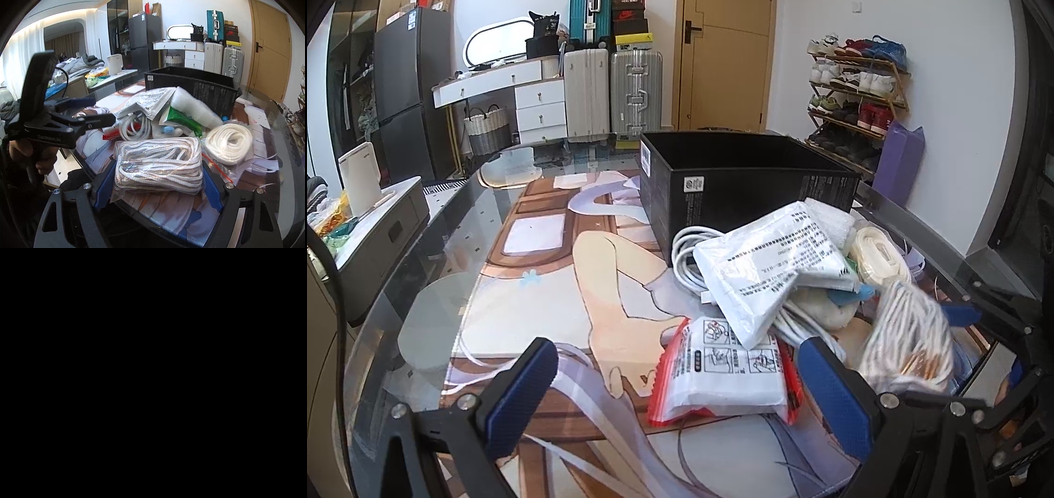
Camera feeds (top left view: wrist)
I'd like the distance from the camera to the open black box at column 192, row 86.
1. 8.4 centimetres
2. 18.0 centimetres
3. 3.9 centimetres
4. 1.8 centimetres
2.
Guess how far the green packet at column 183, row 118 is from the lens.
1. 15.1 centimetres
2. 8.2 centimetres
1.
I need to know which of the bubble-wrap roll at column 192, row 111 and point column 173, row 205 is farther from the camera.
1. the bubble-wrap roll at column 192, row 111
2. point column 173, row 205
1.
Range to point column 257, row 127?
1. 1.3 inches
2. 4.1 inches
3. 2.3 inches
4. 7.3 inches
4.
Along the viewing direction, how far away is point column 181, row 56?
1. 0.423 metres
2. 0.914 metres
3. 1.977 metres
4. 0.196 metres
3.
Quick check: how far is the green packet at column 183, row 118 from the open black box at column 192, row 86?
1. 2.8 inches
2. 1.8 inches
1.
